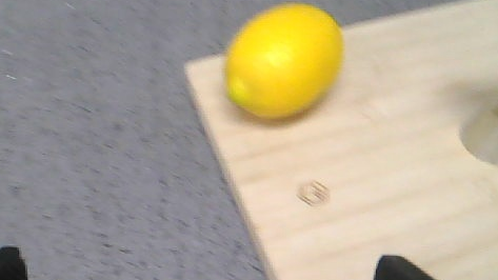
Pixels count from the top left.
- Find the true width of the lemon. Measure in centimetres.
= 6.9
